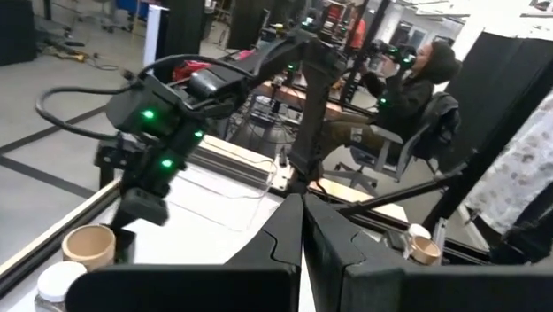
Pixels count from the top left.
Tell me the distance between the camera and the spot at column 84, row 57. No need to be exact. Write numbers in words. Answer: Eleven feet.
Given 2.8 feet, is the spot at column 185, row 111 nearer the camera than that? True or false? Answer: True.
Depth order question: does the spot at column 489, row 222 come after the spot at column 50, row 135 going away from the camera? True or false? Answer: True.
